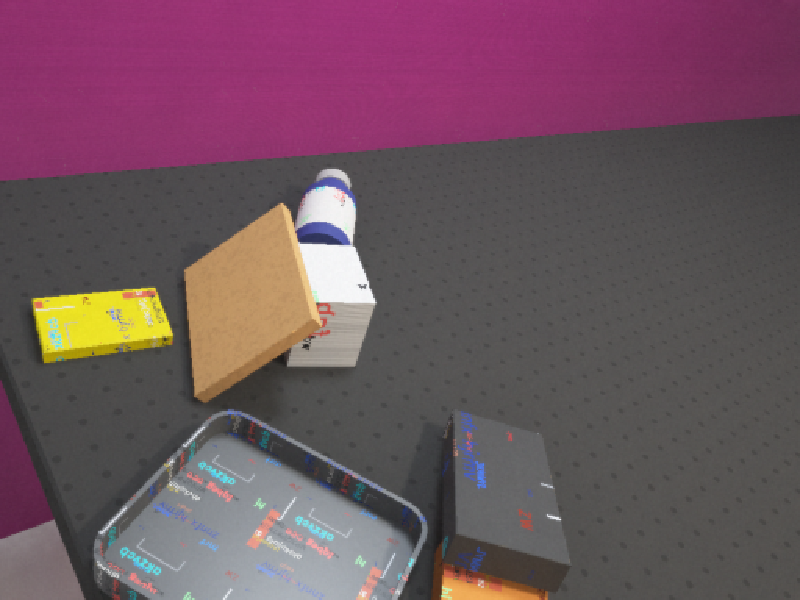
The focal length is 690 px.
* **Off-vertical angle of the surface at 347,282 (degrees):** 90
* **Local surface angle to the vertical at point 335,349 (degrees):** 0
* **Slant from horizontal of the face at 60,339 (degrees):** 0
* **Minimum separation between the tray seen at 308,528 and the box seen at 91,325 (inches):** 3
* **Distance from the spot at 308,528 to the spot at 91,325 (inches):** 7
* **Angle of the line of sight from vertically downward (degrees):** 53
